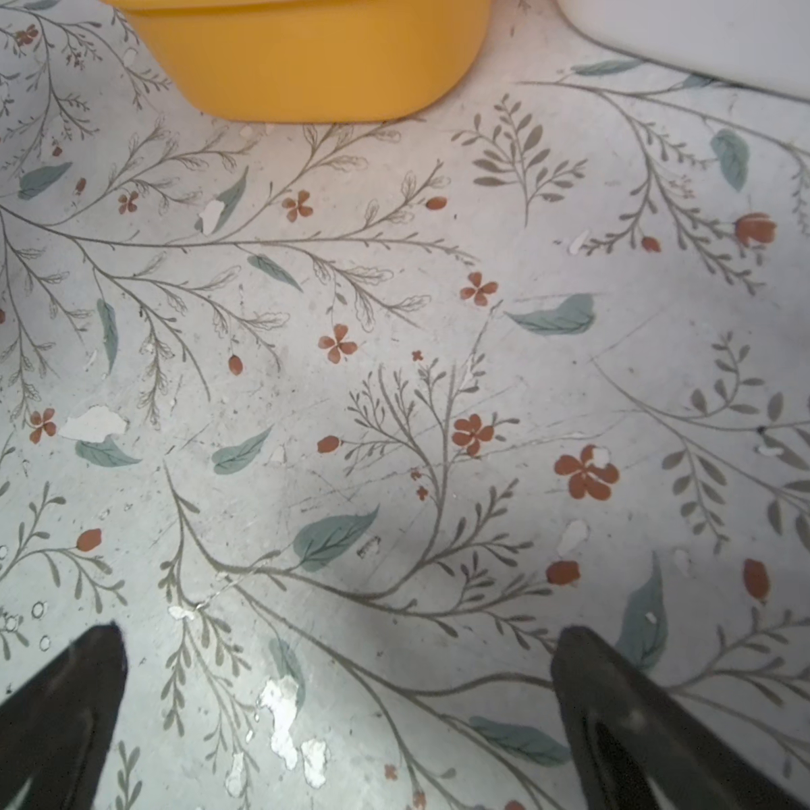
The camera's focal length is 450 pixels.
Q: In order to align with the yellow box at x=262, y=60, should the arm translate left or right? Answer in a sentence.
A: The side of the gripper that the yellow box at x=262, y=60 is on is the left.
Q: Find how much the yellow box at x=262, y=60 is above or below the end effector axis, per the wrist camera. (in mm) Answer in a sentence.
A: In the end effector frame, the vertical misalignment between the approach axis and the yellow box at x=262, y=60 is 117 millimetres up.
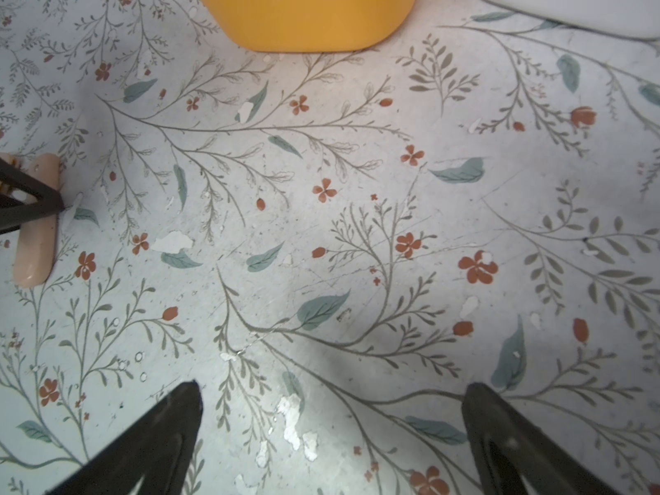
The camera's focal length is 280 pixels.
Q: In order to align with the yellow box at x=263, y=24, should the arm translate left or right? Answer in a sentence.
A: The side of the gripper that the yellow box at x=263, y=24 is on is the left.
Q: Find how much the yellow box at x=263, y=24 is above or below the end effector axis, per the wrist camera. (in mm) Answer in a sentence.
A: In the end effector frame, the vertical misalignment between the approach axis and the yellow box at x=263, y=24 is 124 millimetres up.
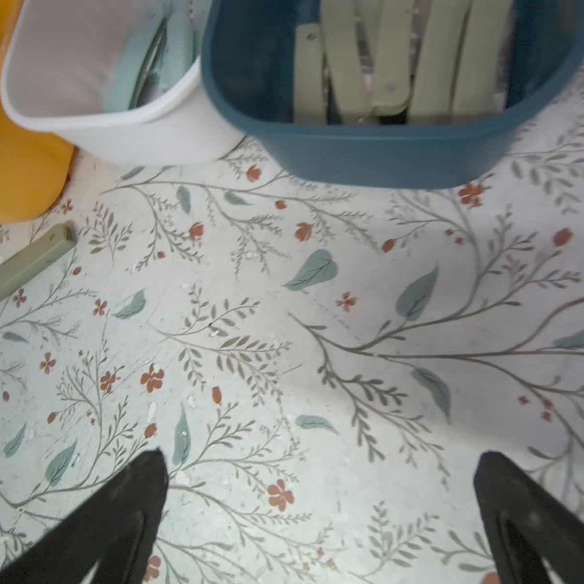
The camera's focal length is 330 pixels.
Q: In order to align with the blue storage box at x=398, y=156, should the arm translate left or right? Answer in a sentence.
A: The side of the gripper that the blue storage box at x=398, y=156 is on is the right.
Q: Find how much the blue storage box at x=398, y=156 is above or below the end effector axis, per the wrist camera. (in mm) Answer in a sentence.
A: In the end effector frame, the vertical misalignment between the approach axis and the blue storage box at x=398, y=156 is 72 millimetres up.
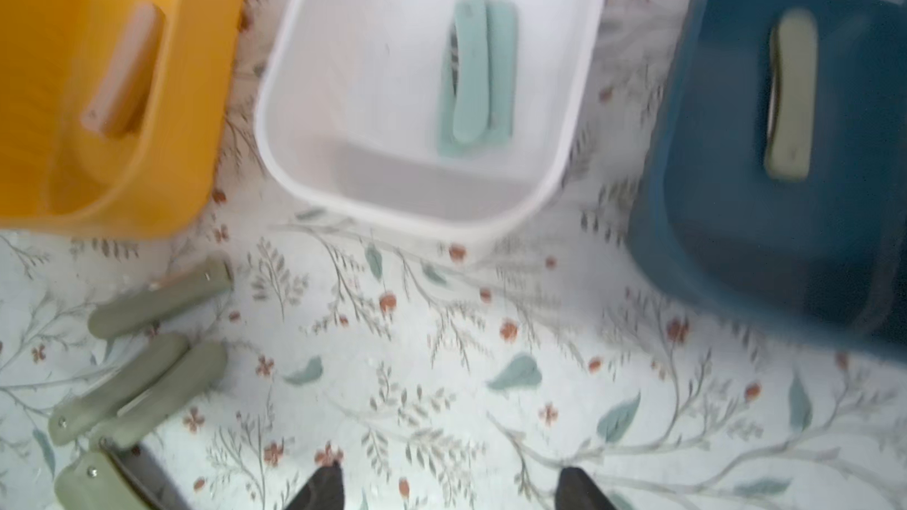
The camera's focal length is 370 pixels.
Q: In order to align with the yellow box at x=15, y=168, should the arm translate left or right? Answer in a sentence.
A: The side of the gripper that the yellow box at x=15, y=168 is on is the left.
Q: Find how much the yellow box at x=15, y=168 is above or below the end effector axis, per the wrist camera. (in mm) Answer in a sentence.
A: In the end effector frame, the vertical misalignment between the approach axis and the yellow box at x=15, y=168 is 36 millimetres up.
